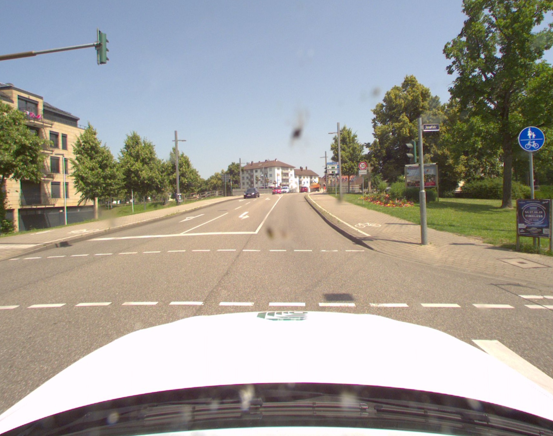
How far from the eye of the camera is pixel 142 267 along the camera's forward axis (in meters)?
7.10

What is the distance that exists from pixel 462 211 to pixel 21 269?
69.6ft

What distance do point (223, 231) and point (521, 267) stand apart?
9569 mm

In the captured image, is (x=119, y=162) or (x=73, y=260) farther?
(x=119, y=162)

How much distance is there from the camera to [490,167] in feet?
129

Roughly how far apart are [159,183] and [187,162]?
8.62 meters

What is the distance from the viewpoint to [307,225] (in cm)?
1442

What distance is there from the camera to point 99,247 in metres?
10.7

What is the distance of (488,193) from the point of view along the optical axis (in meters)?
38.6

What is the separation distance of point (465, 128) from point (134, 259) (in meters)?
20.5

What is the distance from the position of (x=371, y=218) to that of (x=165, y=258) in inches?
397

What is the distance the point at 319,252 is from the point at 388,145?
3589 cm

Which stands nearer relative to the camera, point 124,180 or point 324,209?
point 324,209

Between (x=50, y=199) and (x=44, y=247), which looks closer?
(x=44, y=247)

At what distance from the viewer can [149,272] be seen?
21.7 feet

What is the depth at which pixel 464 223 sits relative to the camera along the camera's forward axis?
40.7 feet

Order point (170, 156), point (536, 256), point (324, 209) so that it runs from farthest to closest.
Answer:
point (170, 156), point (324, 209), point (536, 256)

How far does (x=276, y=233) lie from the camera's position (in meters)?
11.9

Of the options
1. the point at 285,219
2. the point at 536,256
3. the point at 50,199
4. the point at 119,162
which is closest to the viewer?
the point at 536,256

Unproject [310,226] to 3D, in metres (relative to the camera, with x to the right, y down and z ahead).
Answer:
(1.53, 0.35, 13.99)

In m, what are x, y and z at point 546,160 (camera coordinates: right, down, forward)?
(19.71, -4.17, 22.39)

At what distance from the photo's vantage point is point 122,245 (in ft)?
34.6

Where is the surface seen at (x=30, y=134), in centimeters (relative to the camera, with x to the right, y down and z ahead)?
(-1399, -475, 1754)
